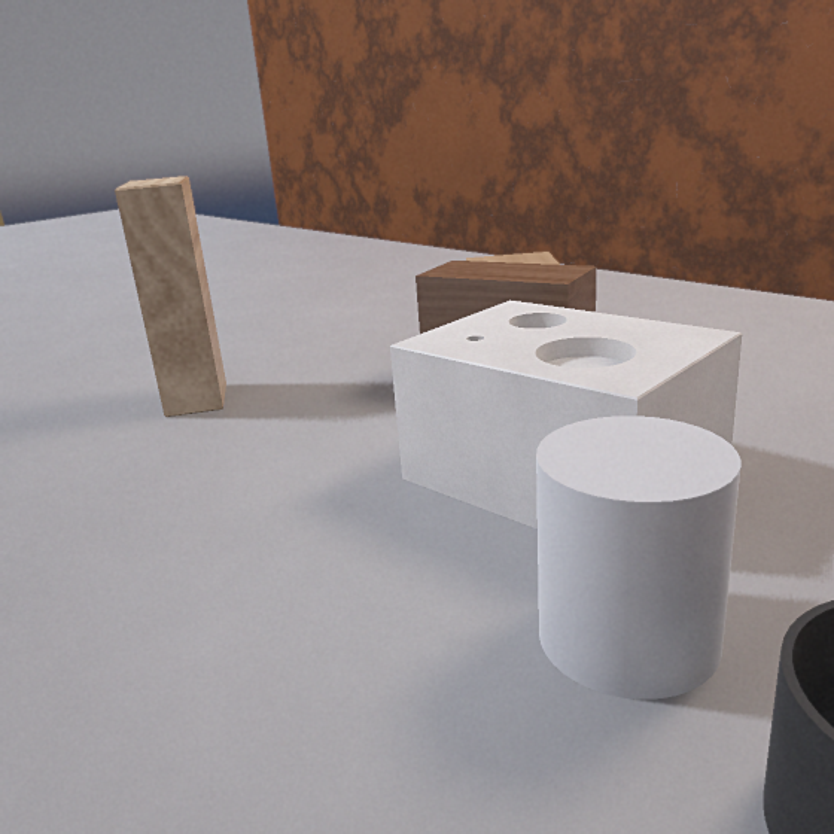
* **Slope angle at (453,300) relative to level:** 90°
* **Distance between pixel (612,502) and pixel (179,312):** 0.229 m
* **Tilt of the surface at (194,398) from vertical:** 0°
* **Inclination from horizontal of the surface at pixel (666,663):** 90°
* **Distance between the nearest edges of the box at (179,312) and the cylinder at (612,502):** 0.195 m
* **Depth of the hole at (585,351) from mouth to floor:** 0.006 m
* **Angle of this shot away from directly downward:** 67°
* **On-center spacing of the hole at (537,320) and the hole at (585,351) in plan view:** 0.038 m
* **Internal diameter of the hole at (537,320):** 0.020 m
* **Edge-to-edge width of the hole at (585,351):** 0.029 m
